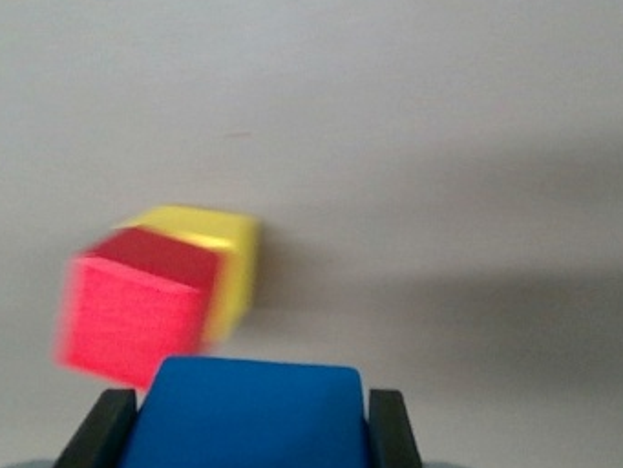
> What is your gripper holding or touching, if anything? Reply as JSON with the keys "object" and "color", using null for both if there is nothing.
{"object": "block", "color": "blue"}
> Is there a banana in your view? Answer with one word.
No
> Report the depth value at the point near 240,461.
14 cm
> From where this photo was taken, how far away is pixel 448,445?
37 cm
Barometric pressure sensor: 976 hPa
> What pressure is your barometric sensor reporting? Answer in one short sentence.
The barometric sensor reports 976 hPa.
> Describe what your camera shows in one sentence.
A blue block is held between two dark gripper fingers at the bottom of the view, with a red block and a yellow block close together on a plain grey surface beyond it.
